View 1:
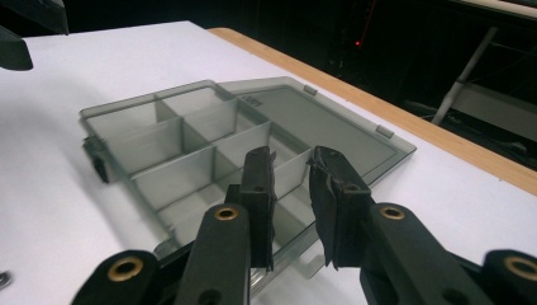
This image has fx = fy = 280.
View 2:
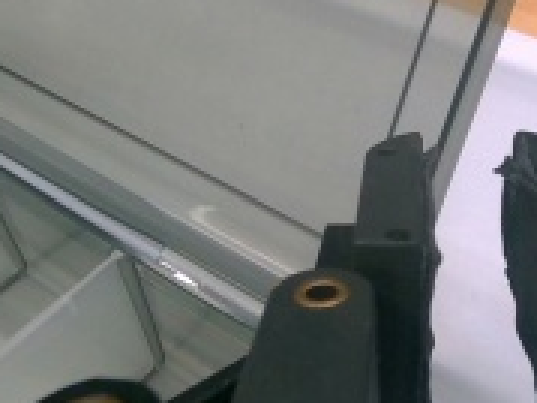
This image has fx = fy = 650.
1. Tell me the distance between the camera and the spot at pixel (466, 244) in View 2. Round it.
18 centimeters
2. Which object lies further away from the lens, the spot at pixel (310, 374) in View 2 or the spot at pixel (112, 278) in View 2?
the spot at pixel (112, 278) in View 2
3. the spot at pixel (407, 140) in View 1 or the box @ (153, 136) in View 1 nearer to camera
the box @ (153, 136) in View 1
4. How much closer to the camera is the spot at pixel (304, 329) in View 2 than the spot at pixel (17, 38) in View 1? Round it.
9 centimeters
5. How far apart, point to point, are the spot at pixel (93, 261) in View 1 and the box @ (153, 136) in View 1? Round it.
10 centimeters
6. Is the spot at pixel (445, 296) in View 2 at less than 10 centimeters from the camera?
no
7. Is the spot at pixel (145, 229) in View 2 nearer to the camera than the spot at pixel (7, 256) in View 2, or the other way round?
the spot at pixel (145, 229) in View 2
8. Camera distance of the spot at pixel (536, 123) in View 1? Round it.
127 centimeters
